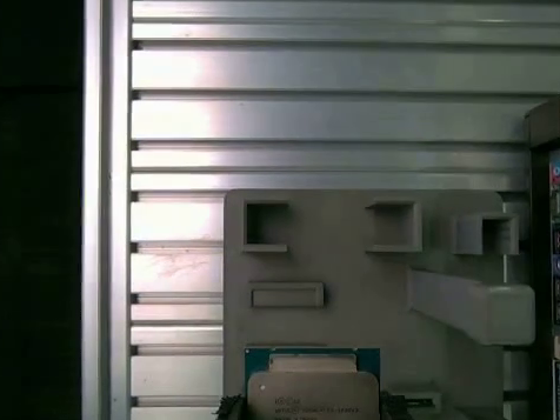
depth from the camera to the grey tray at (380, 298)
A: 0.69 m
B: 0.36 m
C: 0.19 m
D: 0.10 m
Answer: B
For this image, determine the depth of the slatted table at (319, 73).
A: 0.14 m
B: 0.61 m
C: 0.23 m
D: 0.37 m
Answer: D
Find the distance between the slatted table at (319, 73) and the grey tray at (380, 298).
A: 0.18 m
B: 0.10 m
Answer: A
